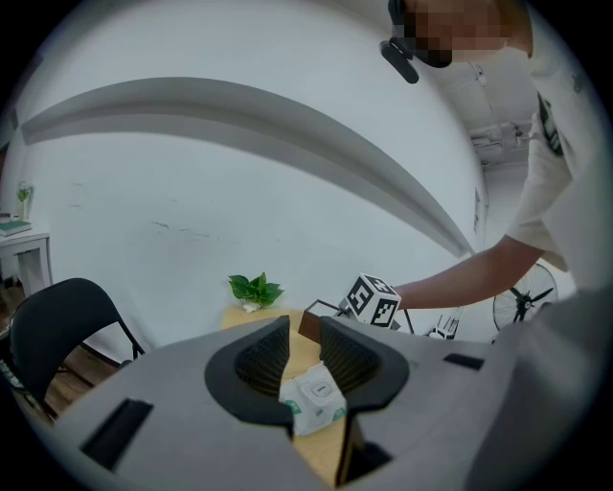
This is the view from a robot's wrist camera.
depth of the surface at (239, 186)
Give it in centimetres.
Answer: Somewhere near 50.0 centimetres.
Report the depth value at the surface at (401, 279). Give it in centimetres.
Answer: The surface at (401, 279) sits about 90.5 centimetres away.
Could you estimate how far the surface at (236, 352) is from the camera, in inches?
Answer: Looks like 2.3 inches.
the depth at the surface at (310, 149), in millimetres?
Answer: 569 millimetres.
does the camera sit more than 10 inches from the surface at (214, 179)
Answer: yes
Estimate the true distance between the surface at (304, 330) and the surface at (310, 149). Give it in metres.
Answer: ~0.733 metres
